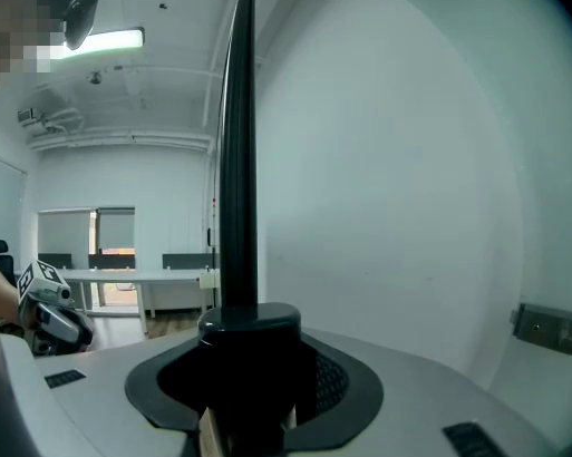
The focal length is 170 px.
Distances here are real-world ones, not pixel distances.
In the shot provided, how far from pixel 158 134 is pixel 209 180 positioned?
98.2 cm

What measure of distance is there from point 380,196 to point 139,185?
2.785 m

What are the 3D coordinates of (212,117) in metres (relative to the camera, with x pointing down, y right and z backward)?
(-1.638, -1.015, -2.083)

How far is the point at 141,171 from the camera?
187.4cm

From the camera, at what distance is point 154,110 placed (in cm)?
172.8

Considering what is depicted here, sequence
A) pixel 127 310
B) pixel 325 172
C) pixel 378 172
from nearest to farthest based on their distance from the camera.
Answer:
pixel 378 172
pixel 325 172
pixel 127 310

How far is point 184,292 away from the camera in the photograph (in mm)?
2107

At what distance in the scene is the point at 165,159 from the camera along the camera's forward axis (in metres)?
2.066

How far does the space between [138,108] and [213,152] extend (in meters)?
1.326

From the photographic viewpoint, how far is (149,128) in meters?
1.632

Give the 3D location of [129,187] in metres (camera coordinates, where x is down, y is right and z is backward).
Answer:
(-0.630, -2.194, -1.793)

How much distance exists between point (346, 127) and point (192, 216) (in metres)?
2.345

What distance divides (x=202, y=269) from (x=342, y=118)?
2379 mm

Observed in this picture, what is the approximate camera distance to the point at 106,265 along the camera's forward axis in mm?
1547

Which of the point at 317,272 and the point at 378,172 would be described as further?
the point at 317,272

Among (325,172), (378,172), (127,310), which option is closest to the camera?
(378,172)

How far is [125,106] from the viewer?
145.2 cm

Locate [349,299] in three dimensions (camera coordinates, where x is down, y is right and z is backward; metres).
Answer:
(0.260, 0.243, -0.592)

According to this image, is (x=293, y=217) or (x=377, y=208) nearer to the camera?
(x=377, y=208)

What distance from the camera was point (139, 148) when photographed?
1838 millimetres

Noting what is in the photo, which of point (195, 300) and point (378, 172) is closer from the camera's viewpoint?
point (378, 172)

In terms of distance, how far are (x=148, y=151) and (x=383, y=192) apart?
2897 mm

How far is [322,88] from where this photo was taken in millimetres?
715
